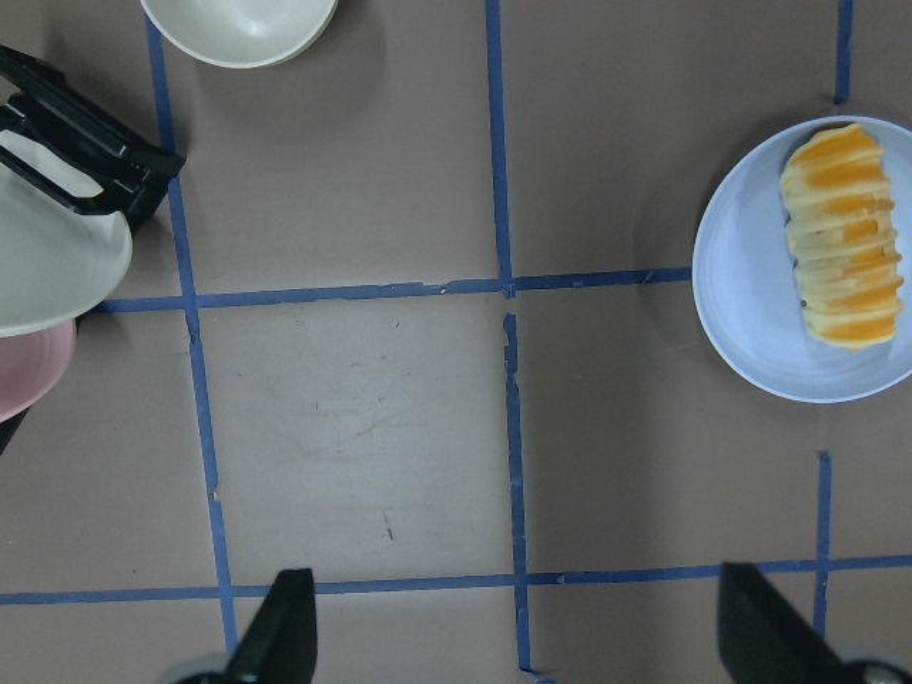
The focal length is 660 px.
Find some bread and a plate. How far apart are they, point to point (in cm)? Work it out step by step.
Bread: at (844, 237), depth ~ 43.8 cm
Plate: at (743, 301), depth ~ 49.0 cm
Gap in the image plane ~ 6.0 cm
Depth gap = 49.0 - 43.8 = 5.2 cm
Straight-line distance = sqrt(gap in the image plane**2 + depth gap**2) = sqrt(6.0**2 + 5.2**2) = 7.9 cm
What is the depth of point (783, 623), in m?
0.120
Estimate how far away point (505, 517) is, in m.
0.525
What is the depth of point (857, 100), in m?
0.468
